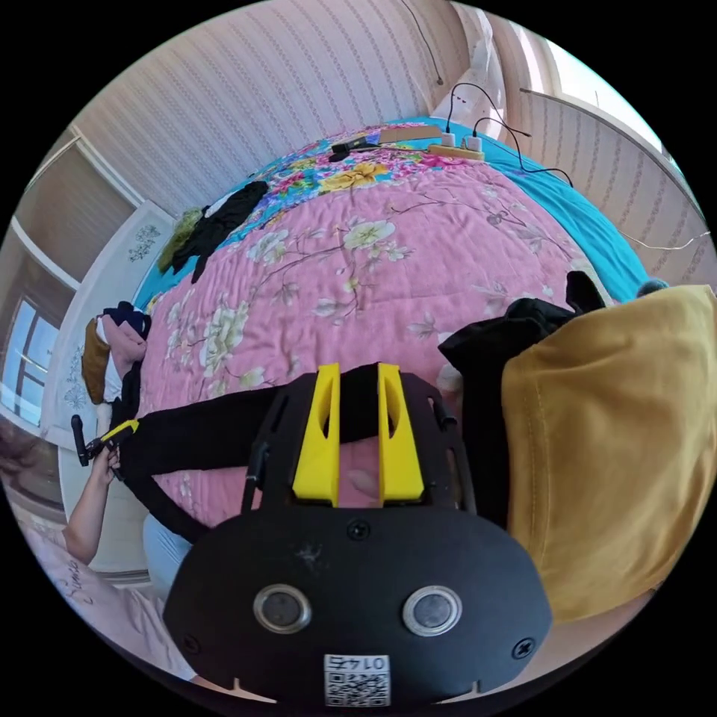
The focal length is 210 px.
front-most of pixel x=226, y=308, pixel x=483, y=268: pixel x=483, y=268
front-most of pixel x=175, y=408, pixel x=408, y=473: pixel x=408, y=473
front-most of pixel x=308, y=456, pixel x=194, y=248: pixel x=308, y=456
pixel x=384, y=350 camera range: 23 centimeters
est. distance pixel x=408, y=473 to pixel x=308, y=456: 3 centimeters
